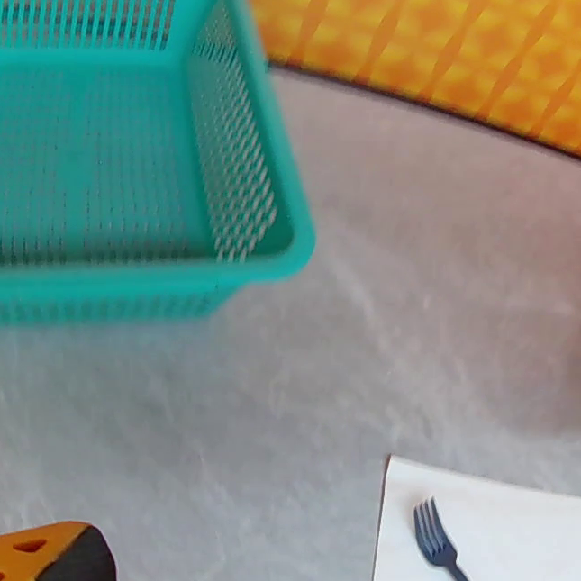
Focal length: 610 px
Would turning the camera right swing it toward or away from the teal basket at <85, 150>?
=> Away from
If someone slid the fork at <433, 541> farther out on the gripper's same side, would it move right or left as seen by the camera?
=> Right
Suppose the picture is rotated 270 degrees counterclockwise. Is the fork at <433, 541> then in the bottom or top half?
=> Bottom
